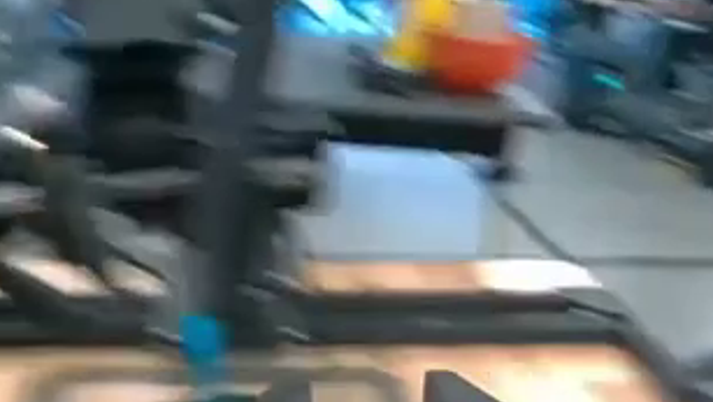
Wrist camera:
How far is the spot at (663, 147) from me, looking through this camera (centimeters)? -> 464.6
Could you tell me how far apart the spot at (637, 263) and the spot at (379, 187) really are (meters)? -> 1.151
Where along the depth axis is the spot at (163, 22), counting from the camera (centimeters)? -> 33.1
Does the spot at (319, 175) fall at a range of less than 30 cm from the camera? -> no
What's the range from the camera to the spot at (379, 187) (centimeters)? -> 353.2
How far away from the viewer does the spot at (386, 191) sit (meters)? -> 3.465
